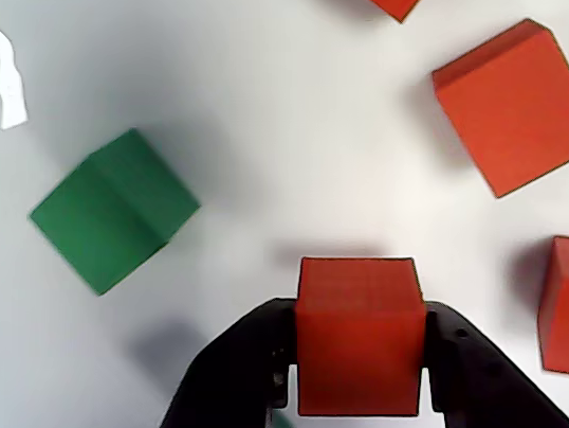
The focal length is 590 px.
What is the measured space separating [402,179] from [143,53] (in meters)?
0.058

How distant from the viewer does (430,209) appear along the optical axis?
10.9 cm

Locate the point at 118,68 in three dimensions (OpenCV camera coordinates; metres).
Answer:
(-0.035, -0.030, 0.113)

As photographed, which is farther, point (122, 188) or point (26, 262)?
point (26, 262)

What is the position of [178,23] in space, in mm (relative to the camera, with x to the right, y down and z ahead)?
(-21, -37, 106)

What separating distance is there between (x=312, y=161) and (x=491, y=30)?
0.042m

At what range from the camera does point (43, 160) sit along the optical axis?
126mm

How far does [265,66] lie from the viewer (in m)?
0.106

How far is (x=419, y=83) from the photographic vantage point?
0.100m

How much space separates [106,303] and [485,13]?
109mm

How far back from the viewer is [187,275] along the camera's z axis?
0.419ft

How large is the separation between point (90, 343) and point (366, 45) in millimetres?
104

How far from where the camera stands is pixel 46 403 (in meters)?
0.161

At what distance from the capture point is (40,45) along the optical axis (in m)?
0.116

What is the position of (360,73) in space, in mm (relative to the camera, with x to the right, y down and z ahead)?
(13, -25, 102)

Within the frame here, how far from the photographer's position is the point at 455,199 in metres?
0.107

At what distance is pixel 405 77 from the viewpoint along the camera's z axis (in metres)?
0.101

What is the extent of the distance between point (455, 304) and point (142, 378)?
83 millimetres

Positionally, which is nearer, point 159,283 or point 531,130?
point 531,130

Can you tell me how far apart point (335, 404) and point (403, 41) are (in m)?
0.065

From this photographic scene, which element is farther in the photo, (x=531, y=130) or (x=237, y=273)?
(x=237, y=273)
